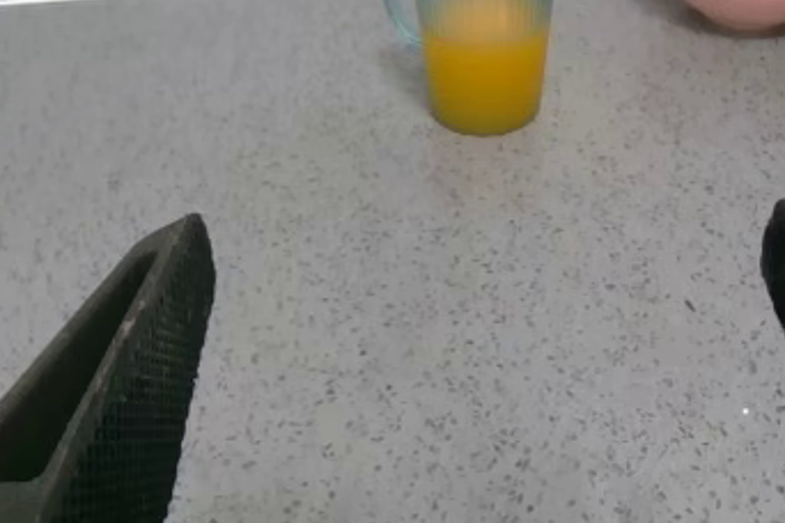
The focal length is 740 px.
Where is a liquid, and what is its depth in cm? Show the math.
Position in the image: (485, 35)
Edges: (428, 65), (542, 65)
Size in pixels = 542 - 428 = 114 px
True size: about 6.8 cm
Depth = focal length * true size / size in pixels = 740 * 6.8 / 114 = 44.1 cm
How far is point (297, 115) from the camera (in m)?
0.49
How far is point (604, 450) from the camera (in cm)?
30.0
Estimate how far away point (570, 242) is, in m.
0.39
